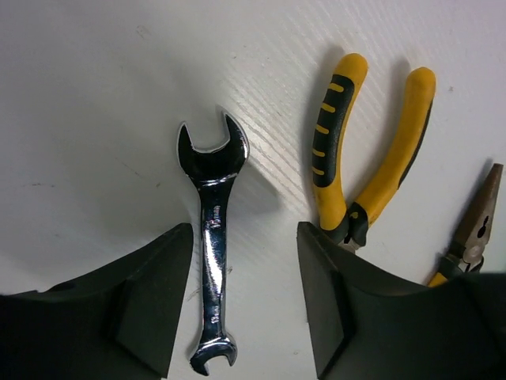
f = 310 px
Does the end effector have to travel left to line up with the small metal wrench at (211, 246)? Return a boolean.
True
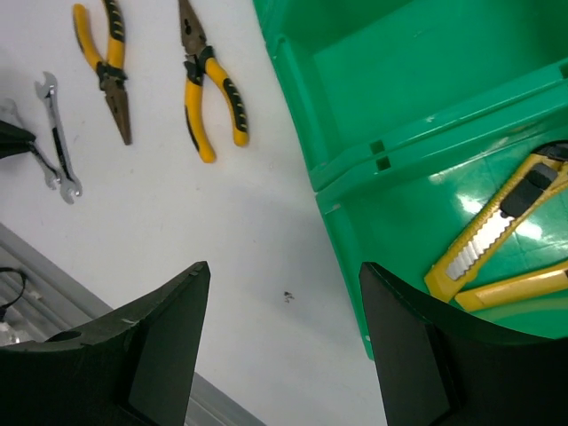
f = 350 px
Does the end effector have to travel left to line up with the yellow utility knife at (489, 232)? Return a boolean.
False
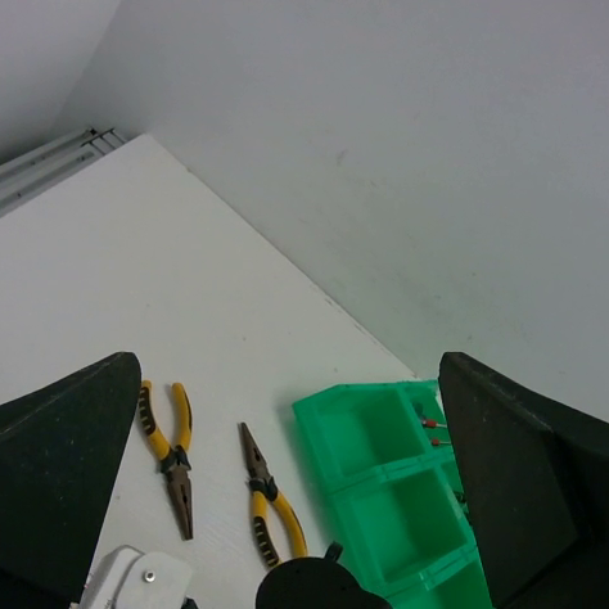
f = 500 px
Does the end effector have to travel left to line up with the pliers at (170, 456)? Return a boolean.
True
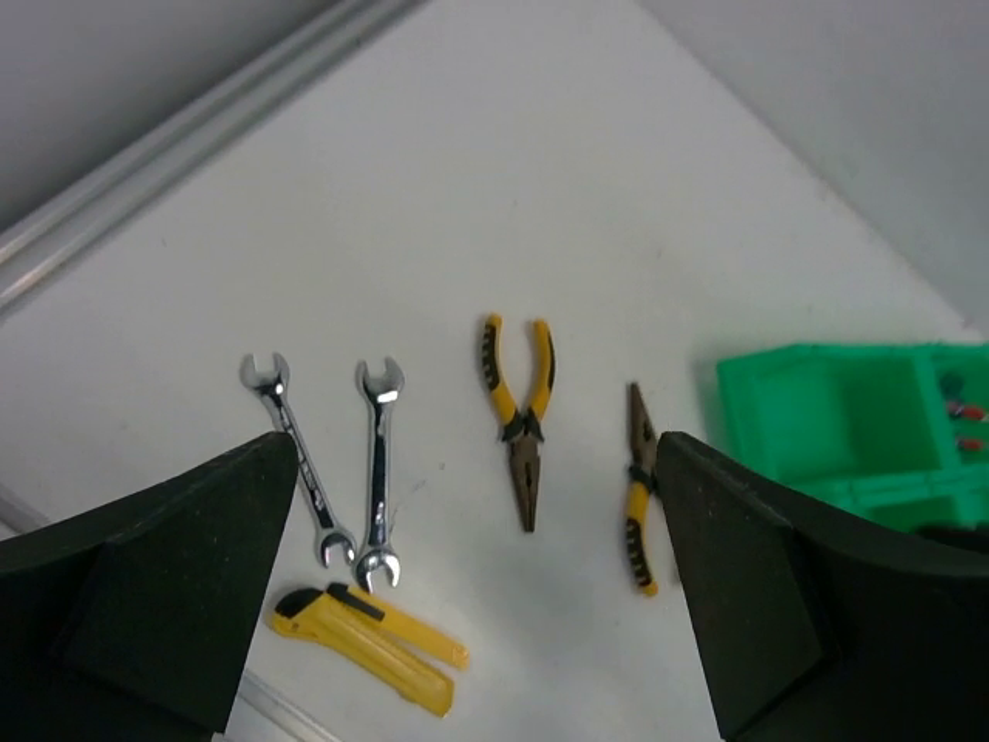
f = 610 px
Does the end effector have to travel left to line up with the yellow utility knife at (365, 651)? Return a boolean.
True
